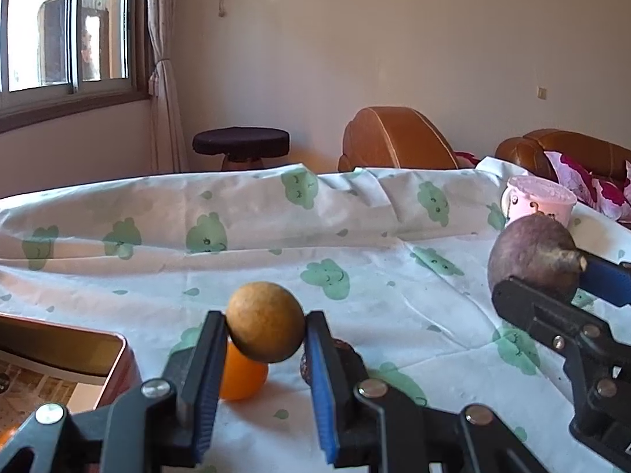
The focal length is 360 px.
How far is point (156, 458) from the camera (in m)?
0.061
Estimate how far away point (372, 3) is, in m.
1.974
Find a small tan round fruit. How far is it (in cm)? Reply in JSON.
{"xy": [263, 313], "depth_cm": 10.6}
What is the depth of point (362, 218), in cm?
39.0
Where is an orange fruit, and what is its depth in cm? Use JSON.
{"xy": [244, 376], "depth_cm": 18.8}
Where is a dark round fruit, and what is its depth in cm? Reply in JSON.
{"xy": [537, 250], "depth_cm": 10.9}
